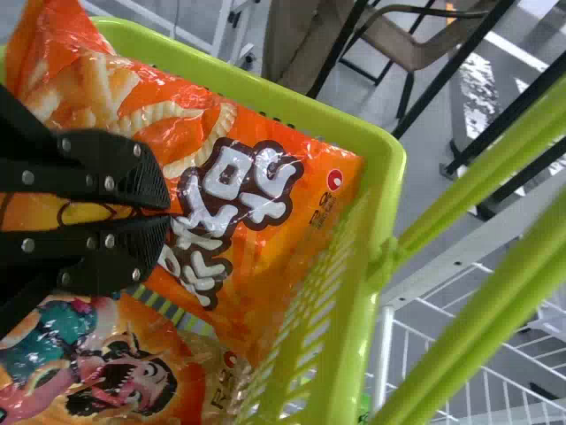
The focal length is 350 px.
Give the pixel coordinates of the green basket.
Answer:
(376, 169)

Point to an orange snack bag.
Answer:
[256,238]

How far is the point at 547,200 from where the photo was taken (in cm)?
23.0

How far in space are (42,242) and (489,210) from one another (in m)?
2.046

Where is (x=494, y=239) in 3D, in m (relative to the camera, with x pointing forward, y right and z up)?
(0.261, 0.157, -0.022)

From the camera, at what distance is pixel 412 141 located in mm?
2029

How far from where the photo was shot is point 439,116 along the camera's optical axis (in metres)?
2.339

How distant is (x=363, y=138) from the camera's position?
0.287 m

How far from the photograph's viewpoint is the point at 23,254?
11.2cm

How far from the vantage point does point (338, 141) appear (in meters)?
0.296

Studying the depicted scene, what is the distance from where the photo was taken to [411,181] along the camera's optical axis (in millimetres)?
1780

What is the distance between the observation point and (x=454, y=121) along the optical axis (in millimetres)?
2375

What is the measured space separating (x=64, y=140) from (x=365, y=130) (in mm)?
218

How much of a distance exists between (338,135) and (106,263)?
0.695 feet

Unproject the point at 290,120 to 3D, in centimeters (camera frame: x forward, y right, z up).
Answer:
(30.0, 0.3, 7.7)
